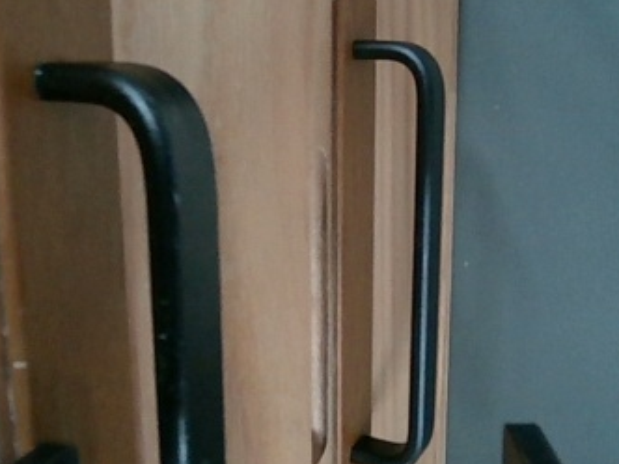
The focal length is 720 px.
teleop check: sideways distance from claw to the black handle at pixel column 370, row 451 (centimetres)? Right by 2.6 cm.
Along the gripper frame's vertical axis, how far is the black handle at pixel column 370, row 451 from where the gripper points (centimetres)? Down by 7.0 cm.
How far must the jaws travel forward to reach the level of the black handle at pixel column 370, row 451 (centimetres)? 13.0 cm.
